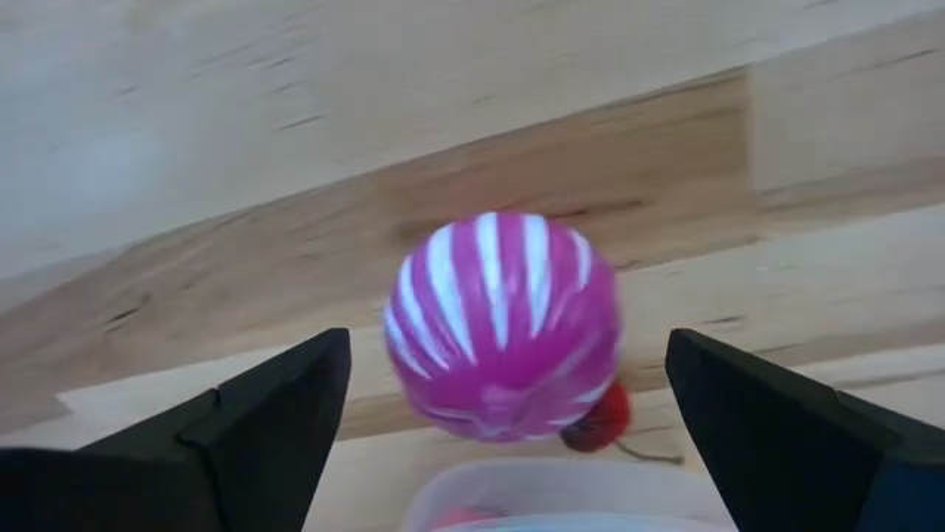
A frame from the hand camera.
- Where does the small cherry located at (x=600, y=421) sit relative to the end effector, in its frame, along all three axes? Tell me briefly.
- 24 millimetres to the right, 28 millimetres down and 12 millimetres forward in the hand's frame.
